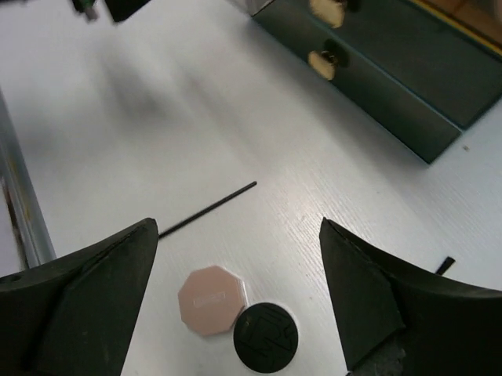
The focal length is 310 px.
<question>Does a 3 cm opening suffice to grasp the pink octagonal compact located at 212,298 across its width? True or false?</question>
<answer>False.</answer>
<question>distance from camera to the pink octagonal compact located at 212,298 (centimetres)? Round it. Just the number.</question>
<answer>30</answer>
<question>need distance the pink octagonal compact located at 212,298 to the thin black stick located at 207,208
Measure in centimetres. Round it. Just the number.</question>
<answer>11</answer>
